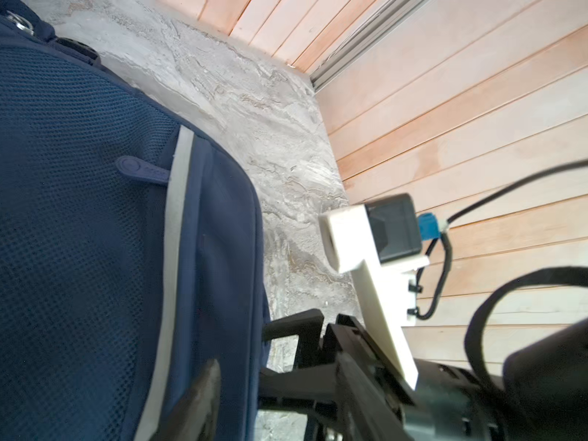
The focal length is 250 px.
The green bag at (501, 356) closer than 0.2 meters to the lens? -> no green bag visible
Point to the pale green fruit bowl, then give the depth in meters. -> pale green fruit bowl not visible
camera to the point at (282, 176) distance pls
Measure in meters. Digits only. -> 0.444
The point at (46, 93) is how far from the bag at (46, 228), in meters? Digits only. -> 0.073
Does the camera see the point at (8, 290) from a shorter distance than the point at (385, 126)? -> yep
